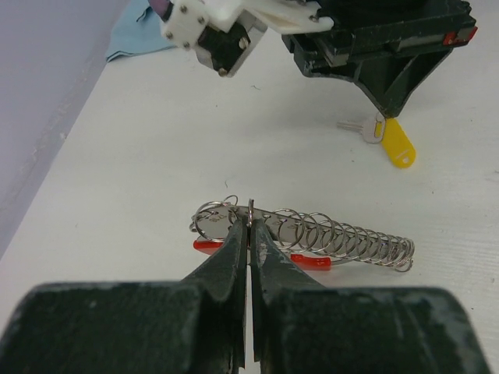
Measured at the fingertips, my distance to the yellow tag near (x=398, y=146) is 175 mm.
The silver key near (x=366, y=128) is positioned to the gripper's right.
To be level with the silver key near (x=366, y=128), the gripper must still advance 148 mm.
